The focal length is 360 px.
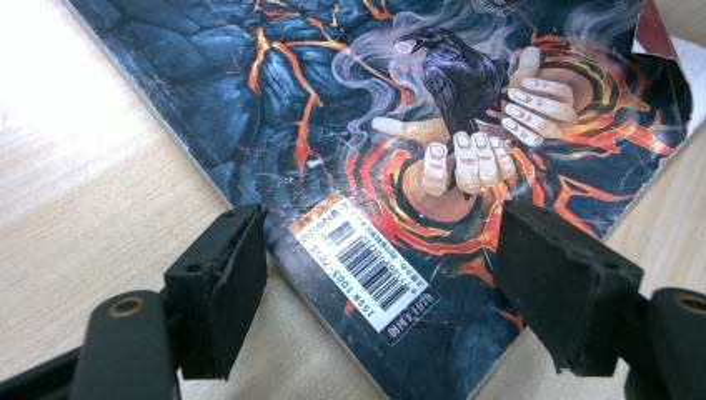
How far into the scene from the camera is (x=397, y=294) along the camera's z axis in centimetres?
13.9

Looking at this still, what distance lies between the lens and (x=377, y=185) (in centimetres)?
16.6

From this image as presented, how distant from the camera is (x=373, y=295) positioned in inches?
5.42

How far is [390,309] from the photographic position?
0.460ft

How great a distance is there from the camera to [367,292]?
138 millimetres
